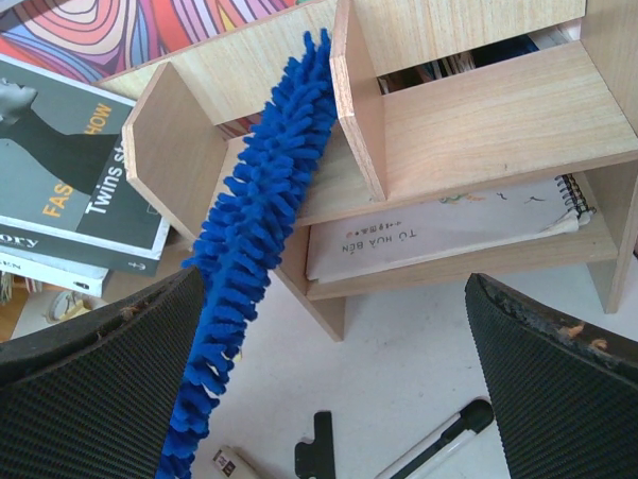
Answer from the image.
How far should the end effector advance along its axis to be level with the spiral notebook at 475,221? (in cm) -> Roughly 20.1 centimeters
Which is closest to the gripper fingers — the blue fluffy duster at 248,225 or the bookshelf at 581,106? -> The blue fluffy duster
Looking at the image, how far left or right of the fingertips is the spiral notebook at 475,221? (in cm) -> Right 13.9 centimeters
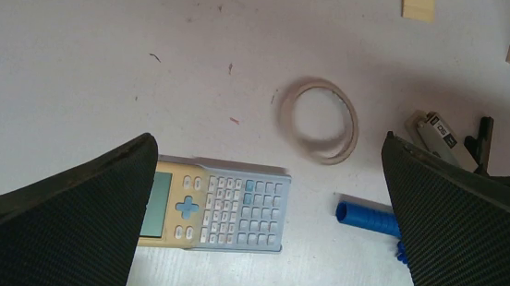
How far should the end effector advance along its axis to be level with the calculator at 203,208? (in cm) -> Roughly 5.9 centimeters
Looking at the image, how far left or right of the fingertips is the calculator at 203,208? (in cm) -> Left 6.4 centimeters
